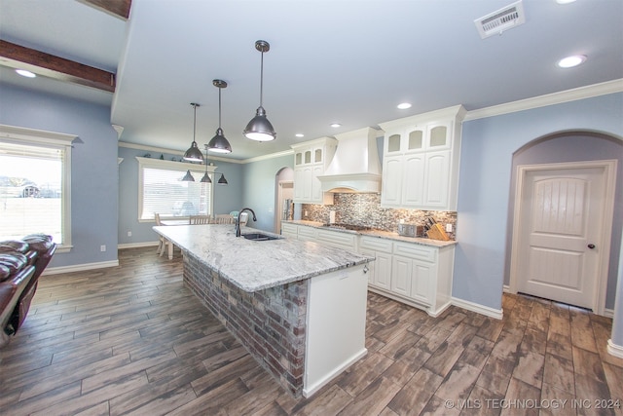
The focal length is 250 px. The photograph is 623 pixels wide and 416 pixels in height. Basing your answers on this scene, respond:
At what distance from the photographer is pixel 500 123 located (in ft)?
9.85

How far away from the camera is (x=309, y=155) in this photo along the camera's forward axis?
16.9ft

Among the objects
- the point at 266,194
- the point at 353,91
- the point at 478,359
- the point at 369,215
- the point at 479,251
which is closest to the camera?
the point at 478,359

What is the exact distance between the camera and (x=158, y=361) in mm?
2062

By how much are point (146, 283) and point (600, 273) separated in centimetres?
626

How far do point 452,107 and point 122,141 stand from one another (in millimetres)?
6832

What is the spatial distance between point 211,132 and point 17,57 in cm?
239

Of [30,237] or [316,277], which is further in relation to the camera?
[30,237]

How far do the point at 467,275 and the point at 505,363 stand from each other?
4.09ft

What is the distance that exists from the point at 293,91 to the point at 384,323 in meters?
2.81

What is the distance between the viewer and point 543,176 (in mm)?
3598

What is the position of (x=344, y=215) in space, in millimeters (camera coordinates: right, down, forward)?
(643, 154, 4879)

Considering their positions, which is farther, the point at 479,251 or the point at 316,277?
the point at 479,251

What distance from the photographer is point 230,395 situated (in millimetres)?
1752

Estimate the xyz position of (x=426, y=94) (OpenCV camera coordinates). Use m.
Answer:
(1.26, -1.24, 2.69)

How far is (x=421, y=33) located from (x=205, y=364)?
303 centimetres

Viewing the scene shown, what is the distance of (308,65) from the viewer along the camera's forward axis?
220 centimetres

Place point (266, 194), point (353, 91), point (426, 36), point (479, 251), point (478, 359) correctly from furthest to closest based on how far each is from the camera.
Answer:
point (266, 194)
point (479, 251)
point (353, 91)
point (478, 359)
point (426, 36)

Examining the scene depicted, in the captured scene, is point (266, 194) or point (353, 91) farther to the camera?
point (266, 194)

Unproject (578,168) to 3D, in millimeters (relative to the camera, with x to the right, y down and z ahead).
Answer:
(3557, -531, 3291)

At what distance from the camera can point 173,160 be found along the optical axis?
6703 millimetres

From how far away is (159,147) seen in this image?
6355 millimetres

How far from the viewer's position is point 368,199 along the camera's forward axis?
4469 mm
